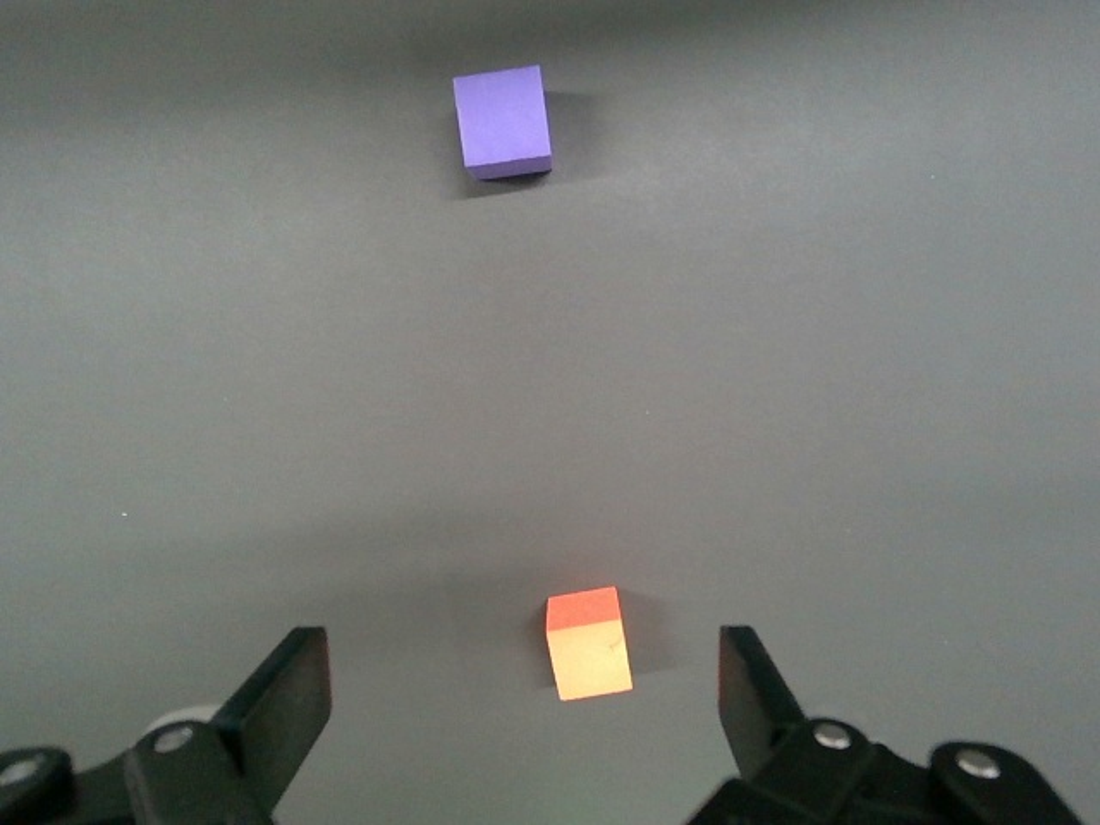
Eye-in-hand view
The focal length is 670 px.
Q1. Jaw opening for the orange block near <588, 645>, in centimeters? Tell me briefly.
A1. Around 6.2 cm, I'd say.

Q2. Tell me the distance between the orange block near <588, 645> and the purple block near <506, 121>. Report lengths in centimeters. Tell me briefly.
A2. About 40.1 cm, straight-line.

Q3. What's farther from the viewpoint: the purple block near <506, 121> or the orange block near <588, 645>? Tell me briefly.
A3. The orange block, by depth.

